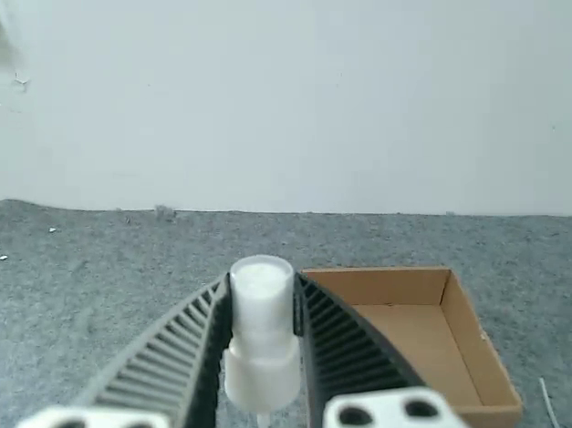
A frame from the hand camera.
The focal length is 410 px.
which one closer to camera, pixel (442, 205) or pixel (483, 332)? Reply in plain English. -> Pixel (483, 332) is closer to the camera.
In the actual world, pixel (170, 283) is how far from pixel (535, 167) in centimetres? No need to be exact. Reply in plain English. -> My estimate is 51 cm.
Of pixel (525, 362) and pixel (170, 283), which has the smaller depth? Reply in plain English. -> The closer one is pixel (525, 362).
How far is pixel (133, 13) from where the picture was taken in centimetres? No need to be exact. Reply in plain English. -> Estimated at 49 cm.
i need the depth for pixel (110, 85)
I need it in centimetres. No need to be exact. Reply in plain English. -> Roughly 55 cm.
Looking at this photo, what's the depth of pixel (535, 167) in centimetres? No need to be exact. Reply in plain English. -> Depth: 56 cm.
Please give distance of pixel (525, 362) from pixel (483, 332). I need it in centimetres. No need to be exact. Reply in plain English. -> Around 6 cm, point to point.
